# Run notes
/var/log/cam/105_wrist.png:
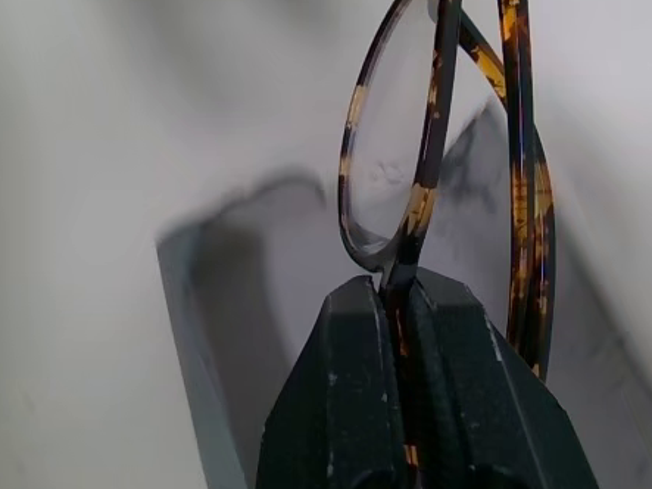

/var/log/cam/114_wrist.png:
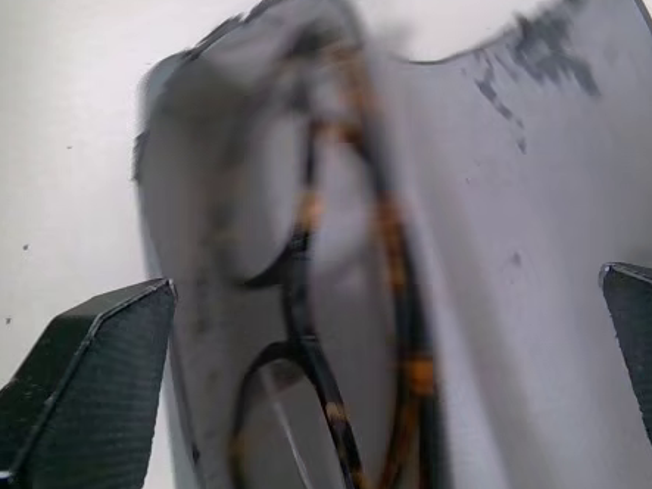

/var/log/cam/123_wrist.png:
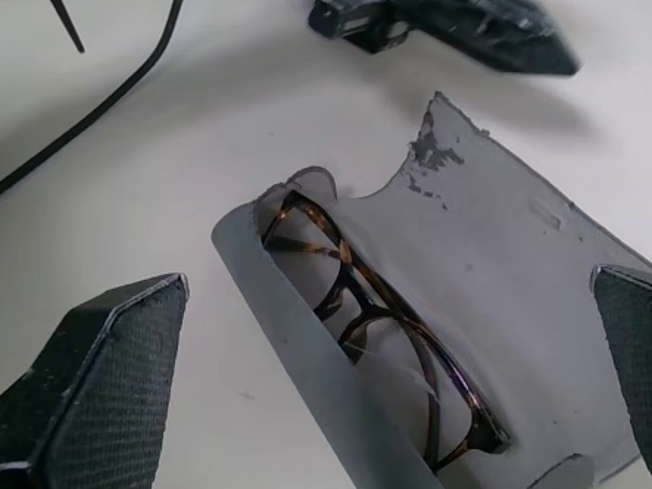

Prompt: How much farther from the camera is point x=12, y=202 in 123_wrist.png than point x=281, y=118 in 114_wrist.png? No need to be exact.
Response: 16 cm

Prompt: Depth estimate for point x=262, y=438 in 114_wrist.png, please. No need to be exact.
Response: approximately 13 cm

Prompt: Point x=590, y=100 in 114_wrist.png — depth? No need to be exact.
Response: approximately 14 cm

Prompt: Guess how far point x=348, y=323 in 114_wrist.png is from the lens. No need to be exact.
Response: approximately 13 cm

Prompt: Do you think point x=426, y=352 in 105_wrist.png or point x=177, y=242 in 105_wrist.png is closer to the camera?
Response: point x=426, y=352 in 105_wrist.png

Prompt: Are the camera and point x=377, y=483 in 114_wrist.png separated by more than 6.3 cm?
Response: yes

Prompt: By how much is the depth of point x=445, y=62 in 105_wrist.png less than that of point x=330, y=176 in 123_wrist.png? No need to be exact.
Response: 20 cm

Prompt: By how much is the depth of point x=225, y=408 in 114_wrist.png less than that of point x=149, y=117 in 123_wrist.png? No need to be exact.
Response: 21 cm

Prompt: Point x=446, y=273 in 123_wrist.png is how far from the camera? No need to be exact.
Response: approximately 24 cm

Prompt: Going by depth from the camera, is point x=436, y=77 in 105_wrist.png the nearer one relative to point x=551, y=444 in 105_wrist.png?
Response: no

